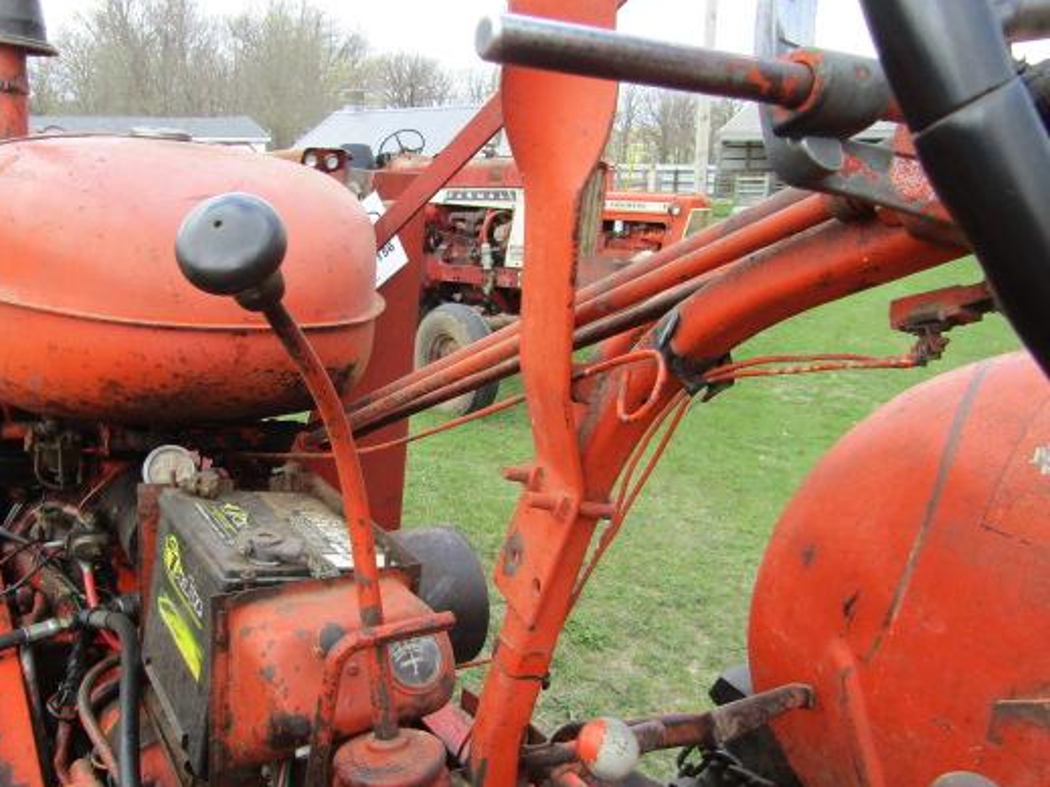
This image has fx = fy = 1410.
How wide does the metal rod located at x=348, y=496 measure in centimetres? Answer in a sentence. Measured across, the metal rod located at x=348, y=496 comes to 1.4 cm.
Camera-to-metal rod located at x=348, y=496 range in centimetres? Answer in a sentence. Seen from the camera, the metal rod located at x=348, y=496 lies at a depth of 89.7 cm.
